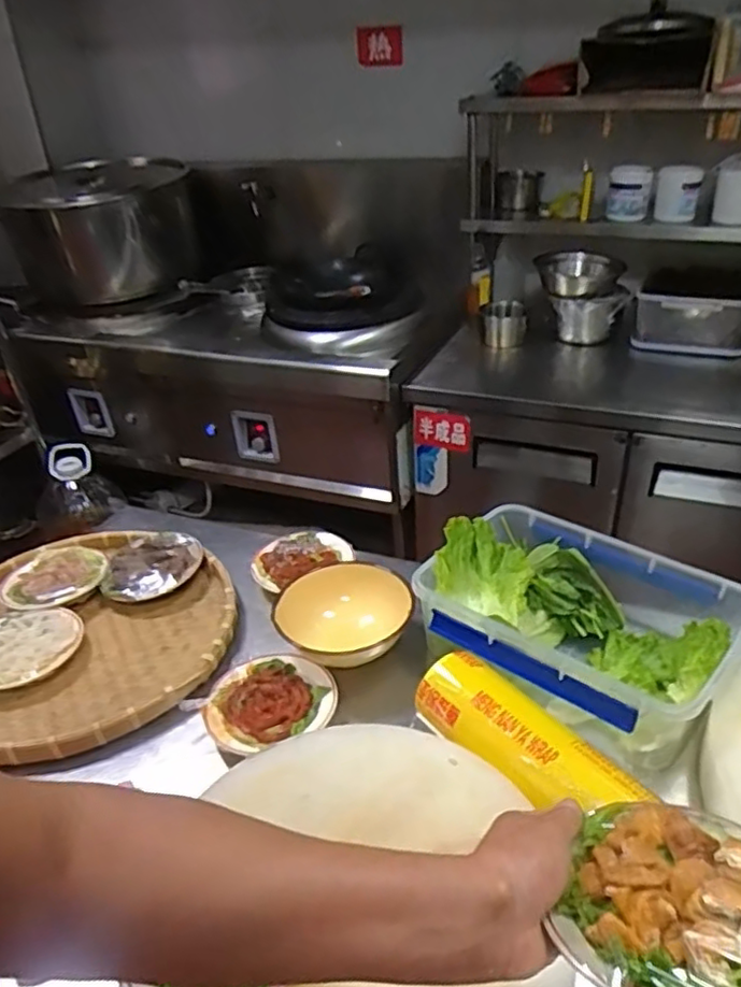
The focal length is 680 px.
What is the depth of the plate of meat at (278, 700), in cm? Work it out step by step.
Edge pixels: (206, 726), (333, 677)
Physical span ≈ 16.1 cm
Span in the image = √((333 − 206)² + (726 − 677)²) = 136 px
Distance = focal length × physical span ÷ span in the image = 680 × 16.1 ÷ 136 = 80.5 cm
